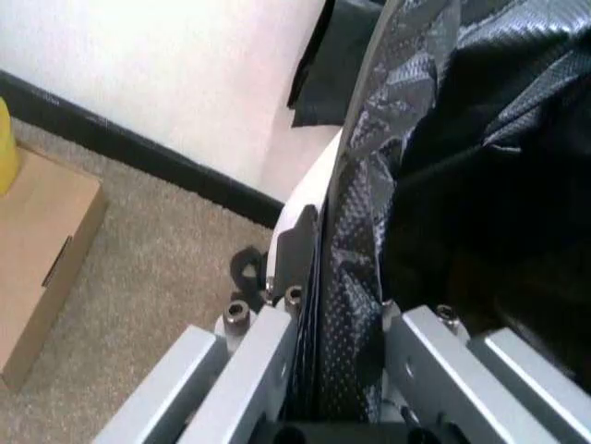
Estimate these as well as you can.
### Which is closer: the point at (24,280), the garbage bag @ (369,240)?
a: the garbage bag @ (369,240)
b: the point at (24,280)
a

### What's the distance to the point at (355,363) from the camera position?
a: 4.3 cm
b: 16.2 cm
c: 2.2 cm
d: 8.4 cm
d

### From the camera's viewpoint, is the point at (126,342) closer in than the point at (18,260)?
a: Yes
b: No
b

### 20 cm: is the point at (212,55) farther than that from the camera?
a: Yes
b: No
a

### What's the depth of the point at (62,120) in this frame?
a: 7.7 cm
b: 23.6 cm
c: 41.3 cm
d: 13.4 cm
c

### Is the camera more than 80 cm away from the point at (39,206)?
a: Yes
b: No
b

### What distance separates the point at (18,260) from the garbage bag @ (369,240)?
a: 52.5 cm
b: 36.2 cm
b

